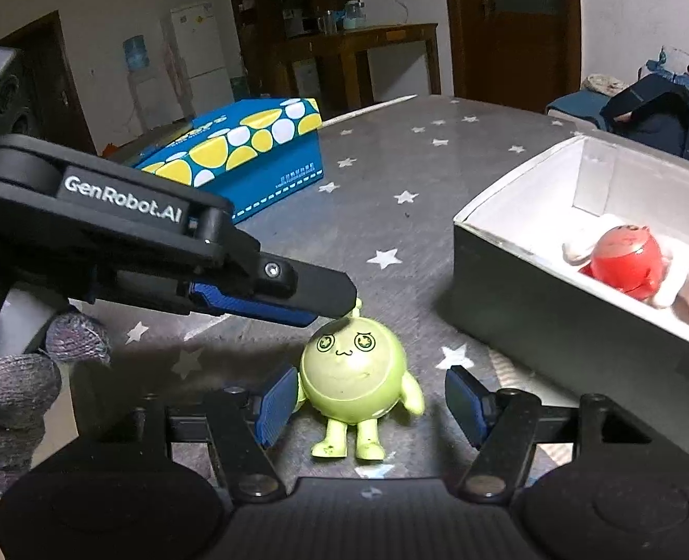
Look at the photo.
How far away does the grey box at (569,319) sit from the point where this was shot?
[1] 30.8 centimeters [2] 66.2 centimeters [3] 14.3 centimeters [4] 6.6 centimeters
3
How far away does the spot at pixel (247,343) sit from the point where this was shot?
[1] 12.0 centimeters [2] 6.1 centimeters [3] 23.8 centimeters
3
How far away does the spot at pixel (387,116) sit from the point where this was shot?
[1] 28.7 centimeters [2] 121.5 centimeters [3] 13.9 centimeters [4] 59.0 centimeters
4
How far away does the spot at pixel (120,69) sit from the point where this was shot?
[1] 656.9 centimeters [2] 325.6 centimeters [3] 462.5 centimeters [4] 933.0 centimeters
2
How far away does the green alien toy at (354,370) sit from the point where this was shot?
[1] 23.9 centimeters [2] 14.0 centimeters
2
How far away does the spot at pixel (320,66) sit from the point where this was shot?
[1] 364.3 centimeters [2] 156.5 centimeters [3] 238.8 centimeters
1
